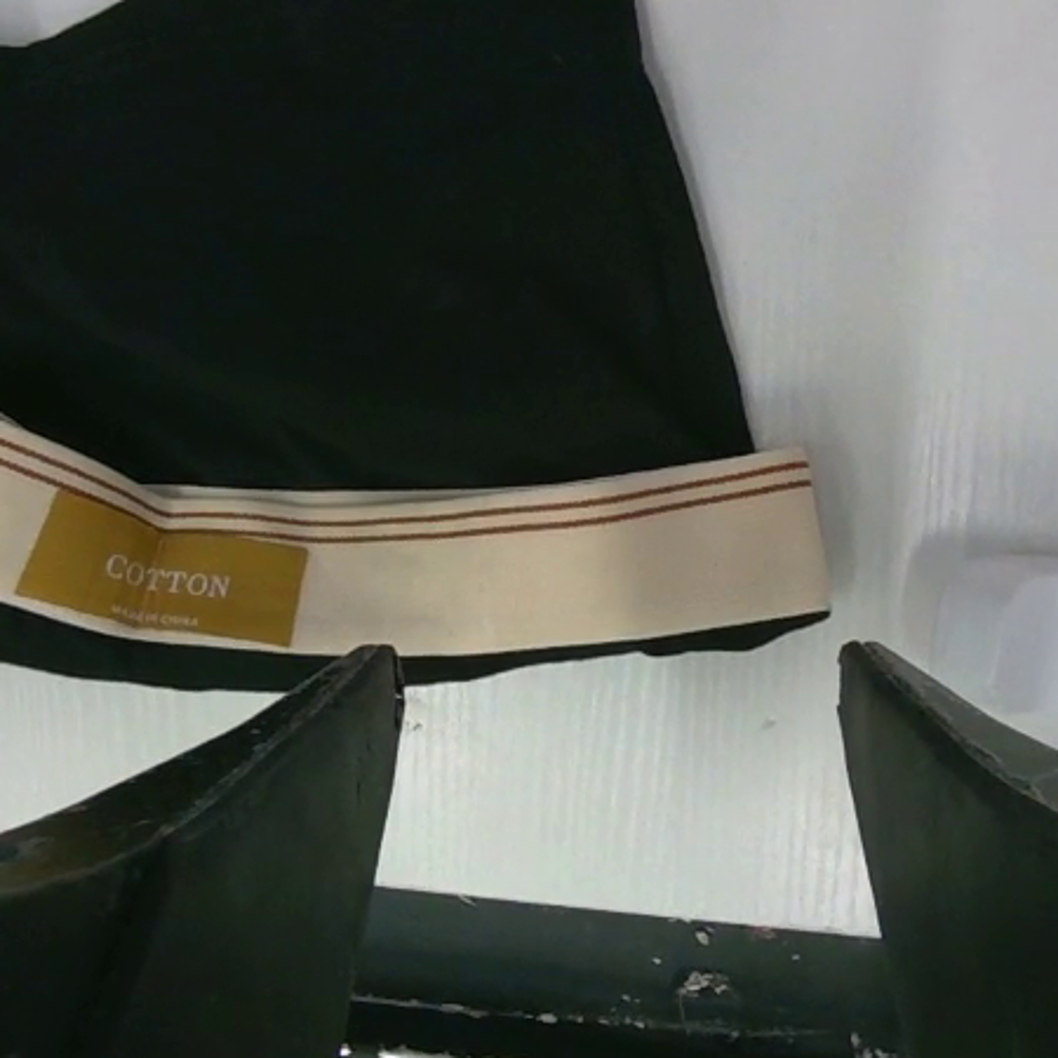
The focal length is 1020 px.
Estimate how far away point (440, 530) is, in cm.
22.1
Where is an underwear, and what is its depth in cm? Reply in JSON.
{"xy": [191, 377], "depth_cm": 23.1}
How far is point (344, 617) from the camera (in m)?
0.22
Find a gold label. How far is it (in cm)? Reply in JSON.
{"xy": [128, 572], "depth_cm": 21.8}
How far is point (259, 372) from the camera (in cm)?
22.8
